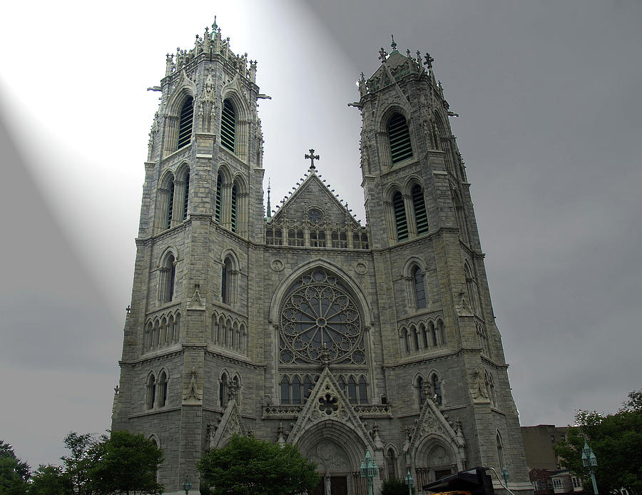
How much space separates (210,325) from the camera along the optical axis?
1143 inches

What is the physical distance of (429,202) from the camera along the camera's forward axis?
35156 mm

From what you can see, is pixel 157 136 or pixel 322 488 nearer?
pixel 322 488

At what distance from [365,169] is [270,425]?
1867 cm

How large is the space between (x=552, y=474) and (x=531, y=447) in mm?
5816

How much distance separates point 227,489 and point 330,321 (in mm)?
13293

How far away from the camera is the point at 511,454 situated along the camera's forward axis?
97.8 ft

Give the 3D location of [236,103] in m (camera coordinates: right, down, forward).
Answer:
(-5.86, -10.01, 38.44)

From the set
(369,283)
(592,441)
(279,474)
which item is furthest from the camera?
(369,283)

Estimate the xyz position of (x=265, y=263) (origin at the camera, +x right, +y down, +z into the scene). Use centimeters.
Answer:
(-341, 99, 3422)

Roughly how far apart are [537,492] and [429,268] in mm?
32976

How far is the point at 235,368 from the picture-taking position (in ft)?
96.8

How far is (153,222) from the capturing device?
3366cm

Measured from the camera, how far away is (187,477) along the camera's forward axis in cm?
2417

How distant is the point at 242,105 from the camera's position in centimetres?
3847

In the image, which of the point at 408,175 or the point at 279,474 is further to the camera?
the point at 408,175

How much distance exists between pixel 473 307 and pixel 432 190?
305 inches

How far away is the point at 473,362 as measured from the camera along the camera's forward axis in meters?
29.4

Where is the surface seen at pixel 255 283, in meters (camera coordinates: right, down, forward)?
(-3.89, 2.15, 33.06)

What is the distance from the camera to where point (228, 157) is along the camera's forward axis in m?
35.4

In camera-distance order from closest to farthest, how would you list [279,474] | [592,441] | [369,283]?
[279,474]
[592,441]
[369,283]

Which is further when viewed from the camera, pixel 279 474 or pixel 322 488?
pixel 322 488

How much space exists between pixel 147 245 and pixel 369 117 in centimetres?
1843
